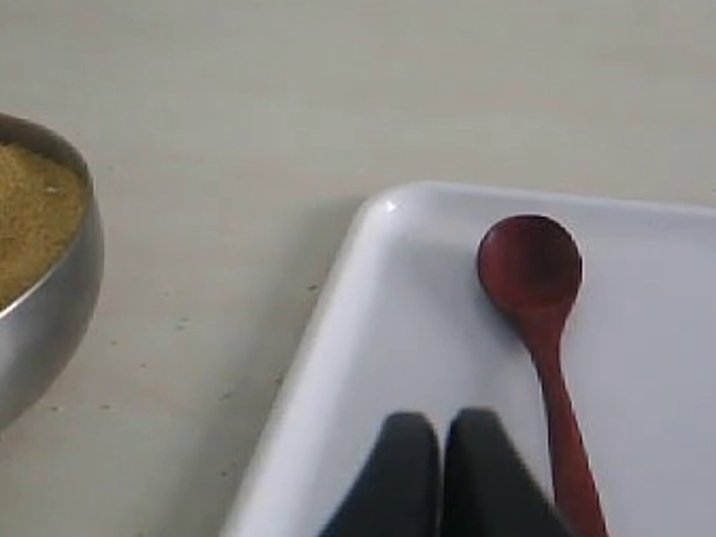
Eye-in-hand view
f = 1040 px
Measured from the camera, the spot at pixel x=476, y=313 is 41 centimeters away.
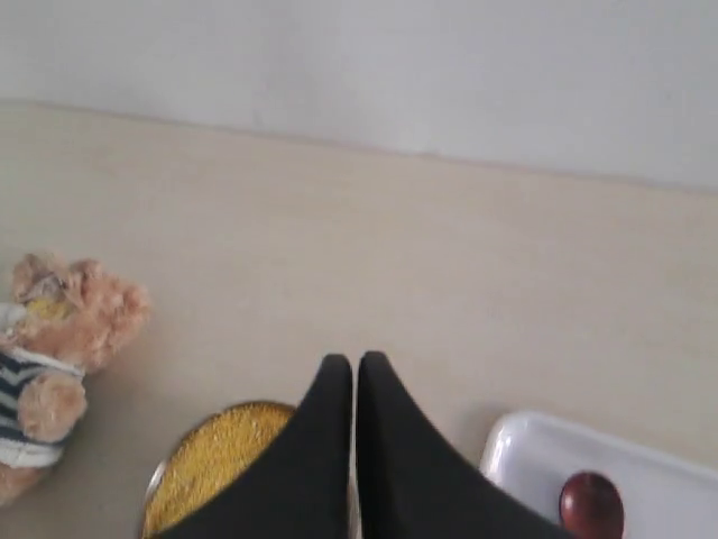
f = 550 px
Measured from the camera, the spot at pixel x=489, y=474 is 41 centimeters away.
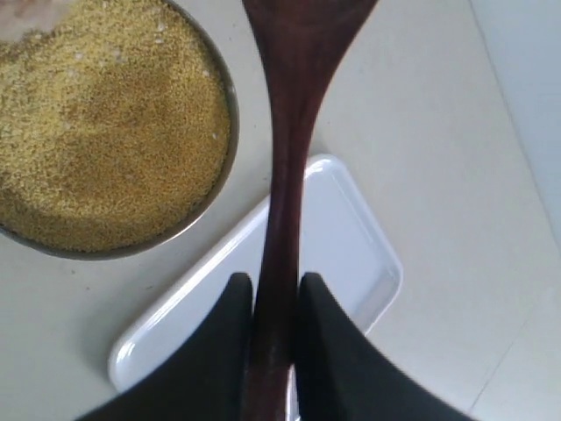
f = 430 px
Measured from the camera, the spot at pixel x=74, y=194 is 24 centimeters away.
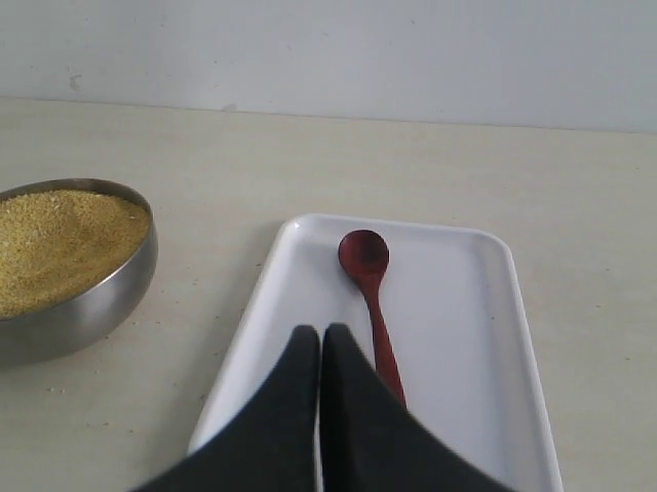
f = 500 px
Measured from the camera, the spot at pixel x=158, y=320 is 37 centimeters away.
